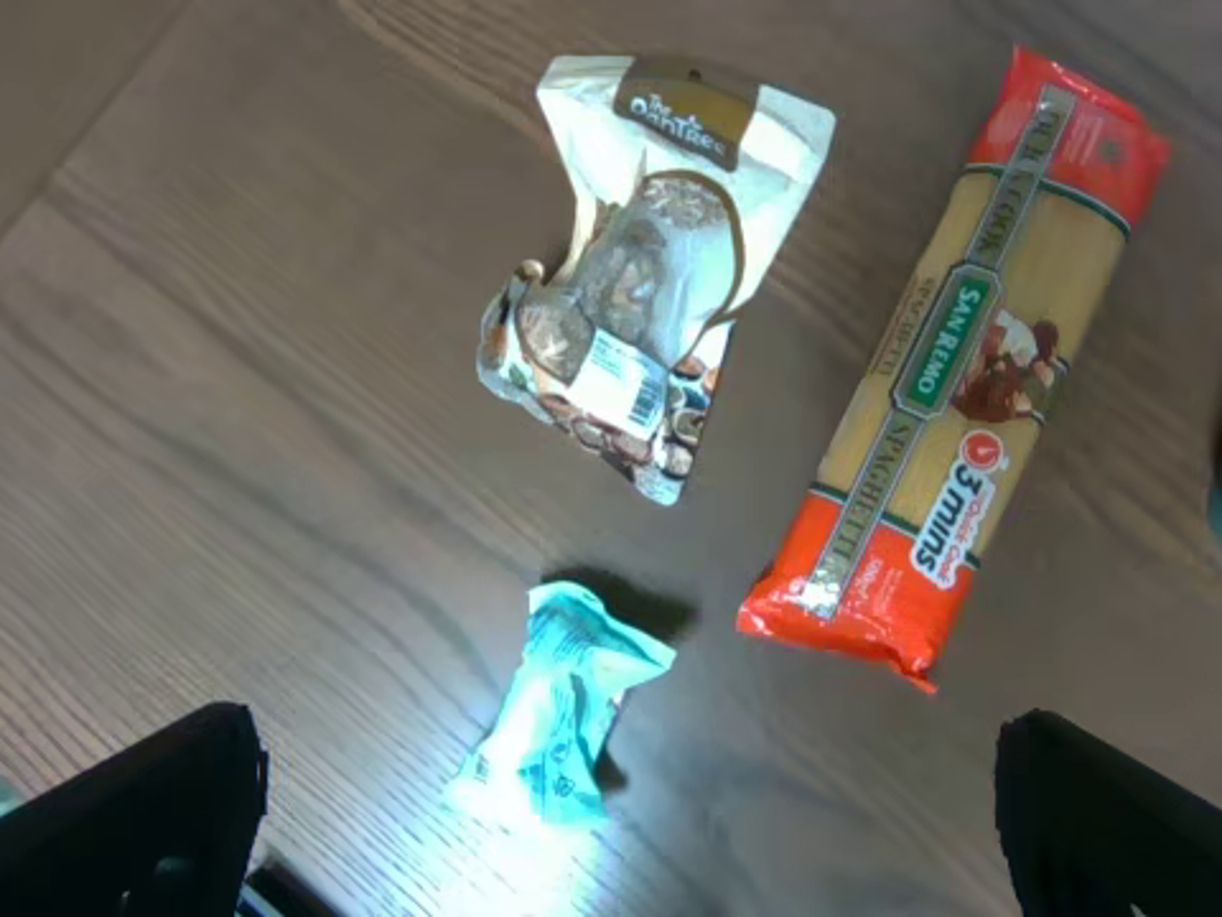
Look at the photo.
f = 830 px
Depth to the teal packet @ (523,780), please.
14.8 inches
Could you estimate how far the spaghetti packet @ (861,589) is from the camera?
15.0 inches
length the spaghetti packet @ (861,589) please
12.0 inches
